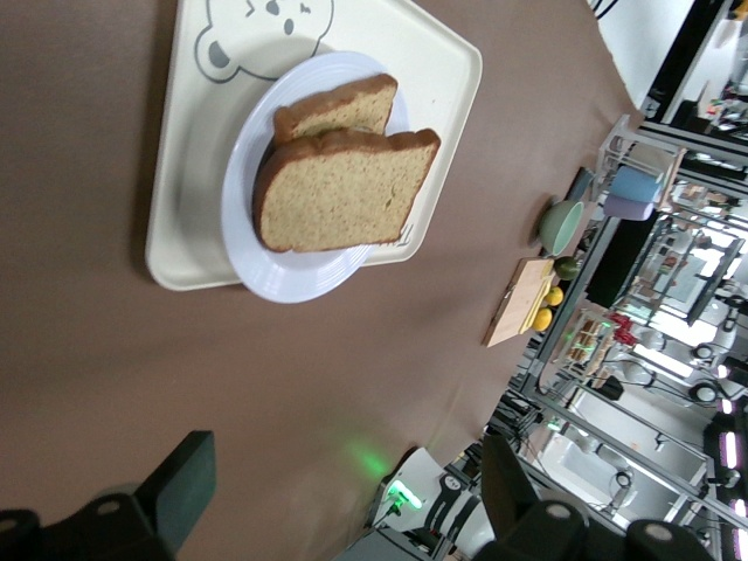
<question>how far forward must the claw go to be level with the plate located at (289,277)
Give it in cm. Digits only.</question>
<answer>26</answer>
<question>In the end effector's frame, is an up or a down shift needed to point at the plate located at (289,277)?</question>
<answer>up</answer>
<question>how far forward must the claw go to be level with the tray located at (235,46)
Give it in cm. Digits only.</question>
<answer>16</answer>
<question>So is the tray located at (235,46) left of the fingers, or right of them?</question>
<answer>left</answer>
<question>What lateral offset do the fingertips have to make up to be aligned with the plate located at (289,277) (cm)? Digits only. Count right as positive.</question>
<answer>-7</answer>
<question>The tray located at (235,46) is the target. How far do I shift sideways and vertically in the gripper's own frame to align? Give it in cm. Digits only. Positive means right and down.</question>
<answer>-9, -21</answer>
